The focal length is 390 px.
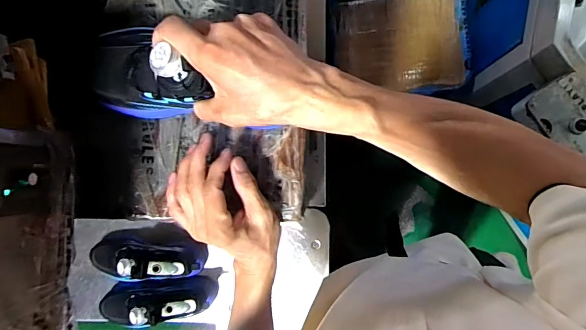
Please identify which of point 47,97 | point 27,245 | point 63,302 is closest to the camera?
point 27,245

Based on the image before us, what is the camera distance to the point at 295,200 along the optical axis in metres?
0.429

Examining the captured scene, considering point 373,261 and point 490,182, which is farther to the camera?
point 373,261

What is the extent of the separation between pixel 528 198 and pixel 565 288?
2.94 inches

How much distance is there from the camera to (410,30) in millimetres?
1076

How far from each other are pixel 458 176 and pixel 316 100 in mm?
130

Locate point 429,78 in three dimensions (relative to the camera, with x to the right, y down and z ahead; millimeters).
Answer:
(378, -240, 1073)

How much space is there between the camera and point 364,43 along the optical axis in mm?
1082

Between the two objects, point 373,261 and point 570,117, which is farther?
point 570,117

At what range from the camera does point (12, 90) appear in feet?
1.339

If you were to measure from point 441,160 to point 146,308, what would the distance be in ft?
2.065

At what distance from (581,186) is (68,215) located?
1.537 ft

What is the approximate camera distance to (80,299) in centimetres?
85.2

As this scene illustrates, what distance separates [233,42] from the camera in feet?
0.974

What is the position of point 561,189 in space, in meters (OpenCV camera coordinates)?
(0.204, 0.018, 0.288)

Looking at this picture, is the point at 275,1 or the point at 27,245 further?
the point at 275,1

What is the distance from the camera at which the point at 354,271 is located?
0.566 meters

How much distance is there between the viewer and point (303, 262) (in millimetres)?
821

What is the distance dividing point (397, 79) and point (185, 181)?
806 mm

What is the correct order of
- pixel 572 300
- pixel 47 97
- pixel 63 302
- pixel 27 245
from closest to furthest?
pixel 572 300, pixel 27 245, pixel 63 302, pixel 47 97

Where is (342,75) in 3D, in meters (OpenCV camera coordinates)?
(0.040, -0.071, 0.311)

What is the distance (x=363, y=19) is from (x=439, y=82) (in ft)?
0.899

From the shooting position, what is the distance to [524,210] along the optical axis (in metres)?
0.304
